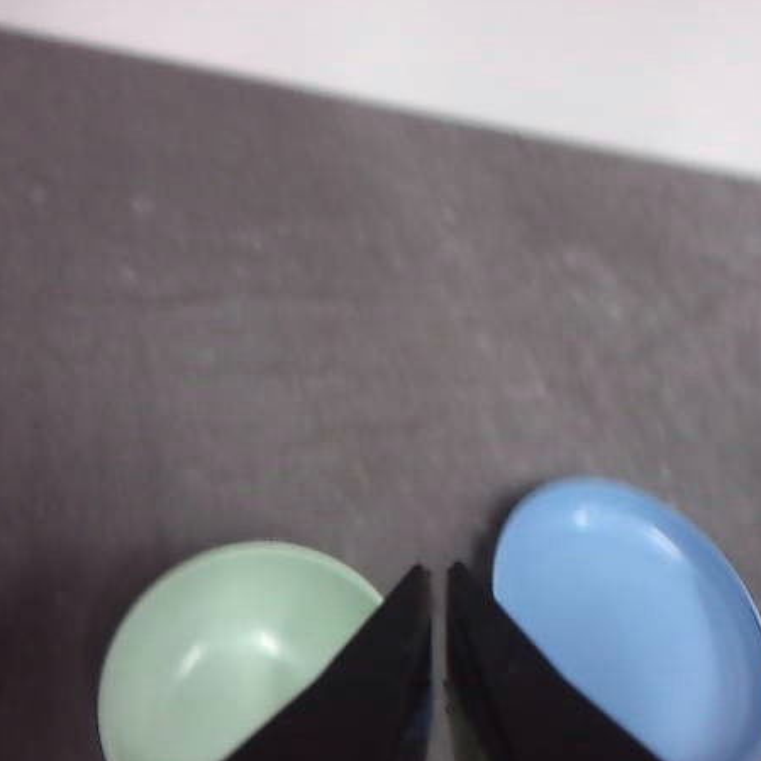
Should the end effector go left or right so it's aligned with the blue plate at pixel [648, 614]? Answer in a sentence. Aligning the TCP with the blue plate at pixel [648, 614] requires a shift to the right.
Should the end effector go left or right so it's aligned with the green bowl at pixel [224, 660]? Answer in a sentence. Aligning the TCP with the green bowl at pixel [224, 660] requires a shift to the left.
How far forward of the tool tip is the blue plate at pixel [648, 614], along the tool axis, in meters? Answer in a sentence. Looking down the gripper's axis, the fingertips are behind the blue plate at pixel [648, 614] by 0.319 meters.
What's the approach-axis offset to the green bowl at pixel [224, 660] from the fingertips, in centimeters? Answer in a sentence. In the pointing direction, the distance still to close between the jaws and the green bowl at pixel [224, 660] is 20.5 centimeters.
